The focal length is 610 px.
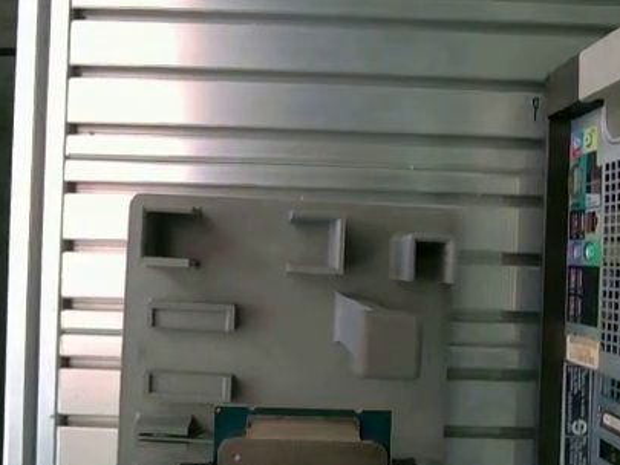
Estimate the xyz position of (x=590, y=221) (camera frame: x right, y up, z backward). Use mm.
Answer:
(171, 7, -386)

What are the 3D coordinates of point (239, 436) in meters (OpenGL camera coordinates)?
(-0.018, -0.052, -0.151)

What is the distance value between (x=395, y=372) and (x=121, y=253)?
22.1cm

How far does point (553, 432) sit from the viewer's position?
16.02 inches

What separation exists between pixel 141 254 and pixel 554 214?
0.267 meters

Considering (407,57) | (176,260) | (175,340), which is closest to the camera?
(176,260)

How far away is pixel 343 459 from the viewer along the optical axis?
15.0 centimetres

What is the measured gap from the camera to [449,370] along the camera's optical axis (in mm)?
420

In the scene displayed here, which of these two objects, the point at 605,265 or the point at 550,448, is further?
the point at 550,448

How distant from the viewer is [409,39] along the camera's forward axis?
42.6 cm

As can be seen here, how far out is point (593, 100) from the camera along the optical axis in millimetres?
372

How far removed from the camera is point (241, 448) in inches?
5.83

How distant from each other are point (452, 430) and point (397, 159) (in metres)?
0.189

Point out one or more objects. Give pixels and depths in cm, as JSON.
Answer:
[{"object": "grey tray", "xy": [282, 260], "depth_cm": 40.7}]

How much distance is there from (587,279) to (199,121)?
269 mm

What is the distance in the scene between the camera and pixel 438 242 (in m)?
0.379

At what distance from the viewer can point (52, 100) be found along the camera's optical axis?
0.406 meters
